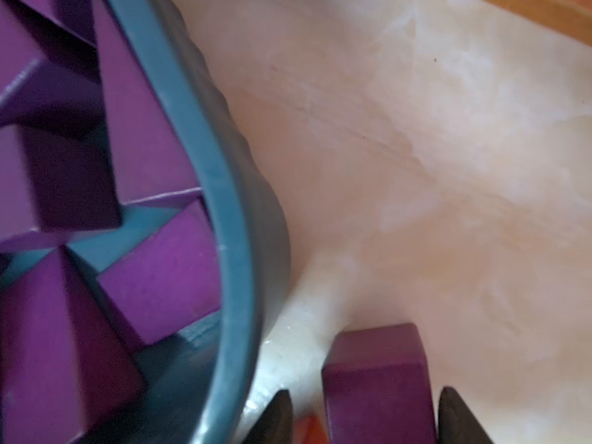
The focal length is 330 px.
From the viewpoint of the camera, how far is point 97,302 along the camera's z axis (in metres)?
0.13

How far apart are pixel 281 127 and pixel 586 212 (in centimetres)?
11.3

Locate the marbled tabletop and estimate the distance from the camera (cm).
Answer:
(549, 243), 9.9 cm

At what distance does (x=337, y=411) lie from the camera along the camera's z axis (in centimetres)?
8.3

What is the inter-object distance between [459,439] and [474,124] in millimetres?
91

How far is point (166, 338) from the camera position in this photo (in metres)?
0.13

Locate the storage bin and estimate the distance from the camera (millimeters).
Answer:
[224,183], 55 millimeters

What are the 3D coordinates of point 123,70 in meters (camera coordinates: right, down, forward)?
(-0.046, -0.039, 0.101)

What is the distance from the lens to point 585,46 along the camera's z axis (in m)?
0.10

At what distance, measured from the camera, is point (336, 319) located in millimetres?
117

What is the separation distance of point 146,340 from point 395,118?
11.2 centimetres

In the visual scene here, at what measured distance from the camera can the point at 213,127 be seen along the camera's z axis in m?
0.06

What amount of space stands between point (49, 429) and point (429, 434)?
109 millimetres

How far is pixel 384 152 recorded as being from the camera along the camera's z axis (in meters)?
0.11

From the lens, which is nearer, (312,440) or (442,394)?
(442,394)

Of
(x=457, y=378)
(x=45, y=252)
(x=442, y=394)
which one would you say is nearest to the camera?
(x=442, y=394)

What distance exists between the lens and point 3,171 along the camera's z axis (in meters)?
0.11

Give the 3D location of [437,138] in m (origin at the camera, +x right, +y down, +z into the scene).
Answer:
(0.051, -0.028, 0.109)
